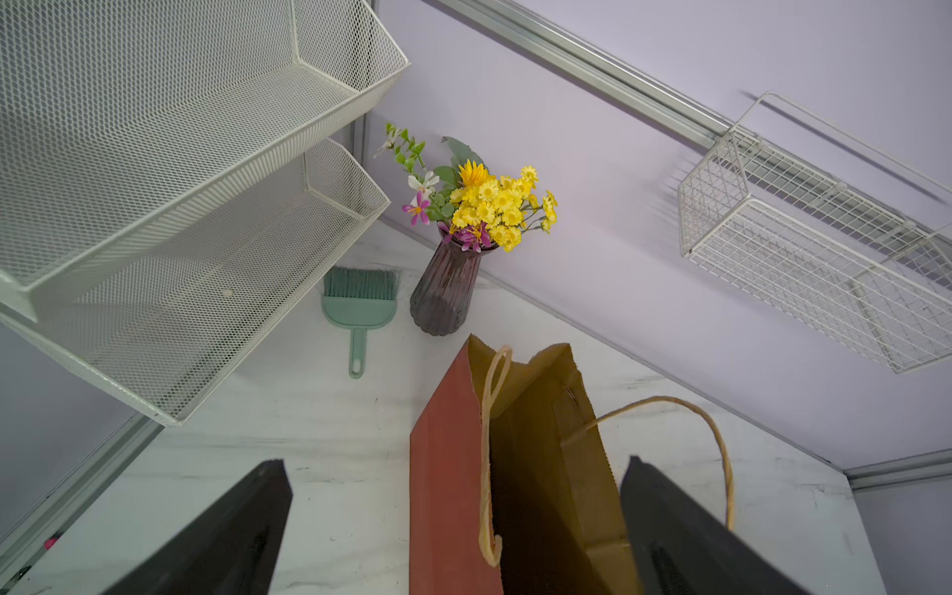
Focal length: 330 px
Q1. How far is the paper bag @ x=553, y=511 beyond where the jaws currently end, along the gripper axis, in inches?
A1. ~4.7 in.

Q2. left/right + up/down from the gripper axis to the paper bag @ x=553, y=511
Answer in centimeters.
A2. Right by 7.5 cm; down by 20.7 cm.

